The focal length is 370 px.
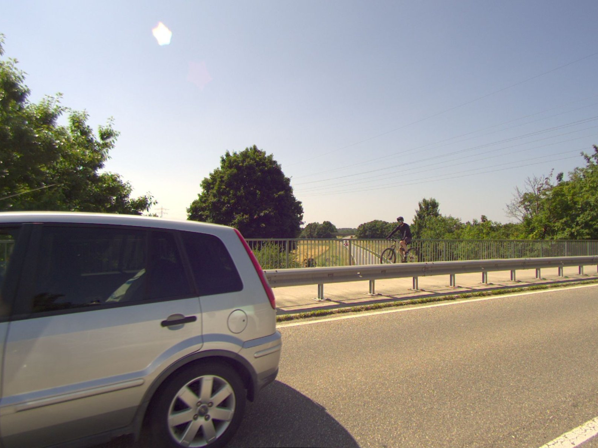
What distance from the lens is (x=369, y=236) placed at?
13.4 meters

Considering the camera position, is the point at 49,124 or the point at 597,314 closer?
the point at 597,314

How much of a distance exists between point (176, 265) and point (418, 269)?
21.9 feet

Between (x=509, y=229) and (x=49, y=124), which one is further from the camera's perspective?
(x=509, y=229)

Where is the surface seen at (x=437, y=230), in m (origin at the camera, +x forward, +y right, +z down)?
(53.97, 20.19, 0.87)

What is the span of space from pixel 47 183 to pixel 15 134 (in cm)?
199

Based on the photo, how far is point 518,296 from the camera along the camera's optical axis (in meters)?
8.06

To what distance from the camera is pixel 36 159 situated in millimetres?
10079

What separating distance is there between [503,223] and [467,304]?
93.5 ft

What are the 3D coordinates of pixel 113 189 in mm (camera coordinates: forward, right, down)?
(13977, -7108, -1289)

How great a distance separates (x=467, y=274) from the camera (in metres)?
11.0

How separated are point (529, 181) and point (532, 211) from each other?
2.37m

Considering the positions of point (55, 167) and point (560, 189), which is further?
point (560, 189)

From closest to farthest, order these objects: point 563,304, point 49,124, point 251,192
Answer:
point 563,304 → point 49,124 → point 251,192

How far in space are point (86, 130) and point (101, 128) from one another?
600mm

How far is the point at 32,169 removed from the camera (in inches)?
385

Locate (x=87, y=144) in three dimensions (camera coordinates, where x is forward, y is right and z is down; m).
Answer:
(11.98, -6.97, -2.52)

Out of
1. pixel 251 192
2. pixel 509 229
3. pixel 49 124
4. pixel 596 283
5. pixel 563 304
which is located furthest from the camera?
pixel 251 192

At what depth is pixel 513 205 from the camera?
2978 centimetres

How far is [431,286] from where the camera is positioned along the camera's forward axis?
868 cm

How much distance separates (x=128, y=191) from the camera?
14212mm

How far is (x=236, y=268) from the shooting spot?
288 centimetres

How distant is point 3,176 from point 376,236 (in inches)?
451
